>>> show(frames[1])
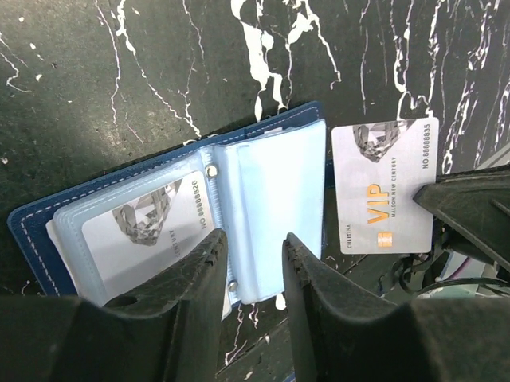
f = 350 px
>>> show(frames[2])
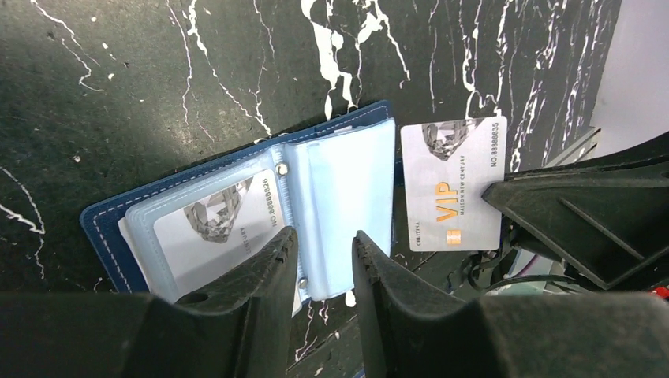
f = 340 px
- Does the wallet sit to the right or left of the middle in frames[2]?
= left
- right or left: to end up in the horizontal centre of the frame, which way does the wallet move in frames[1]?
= right
